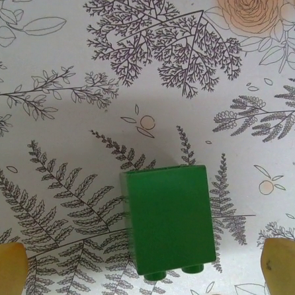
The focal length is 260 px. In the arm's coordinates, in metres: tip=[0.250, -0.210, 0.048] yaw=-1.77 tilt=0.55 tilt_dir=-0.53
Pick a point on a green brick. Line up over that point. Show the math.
Green brick: at (170, 222)
Going straight down, the gripper lands at: (142, 251)
Offset right in the picture ≈ 0.011 m
Offset up in the picture ≈ 0.010 m
Picture right, in the arm's axes = (cos(yaw), sin(yaw)) = (cos(-1.77), sin(-1.77)) = (-0.198, -0.980)
Picture up, in the arm's axes = (-sin(yaw), cos(yaw)) = (0.980, -0.198)
Move = offset right * picture right + offset up * picture up = 0.011 * (-0.198, -0.980) + 0.010 * (0.980, -0.198) = (0.008, -0.013) m
New position = tip + move = (0.250, -0.210) + (0.008, -0.013) = (0.258, -0.223) m
Length of the move = sqrt(0.008^2 + (-0.013)^2) = 0.015 m
Lined up before the move (within 0.02 m)? 0.015 < 0.02, so yes
